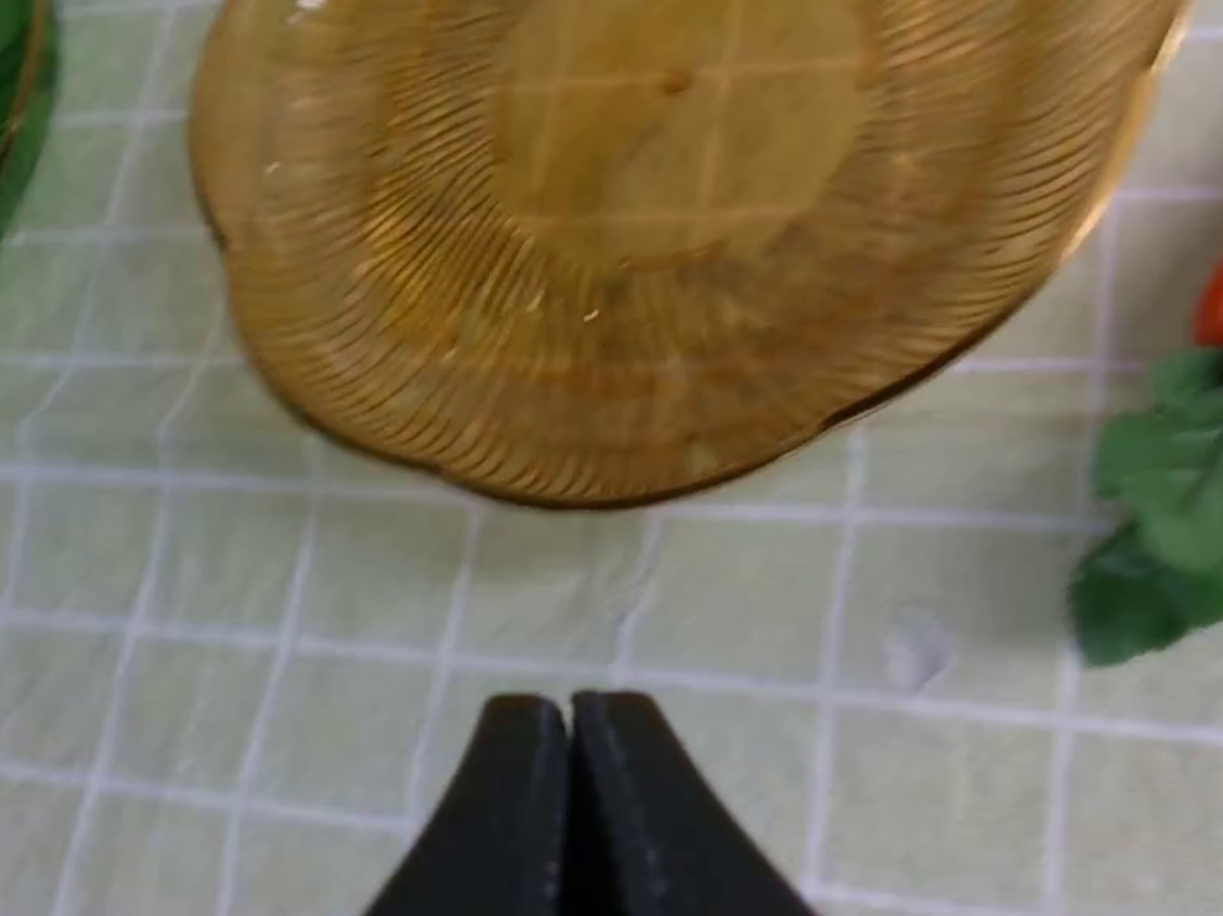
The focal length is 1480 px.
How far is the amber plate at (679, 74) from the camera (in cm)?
38.0
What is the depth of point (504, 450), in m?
0.364
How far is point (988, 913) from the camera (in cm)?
30.5
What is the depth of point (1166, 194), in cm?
34.0
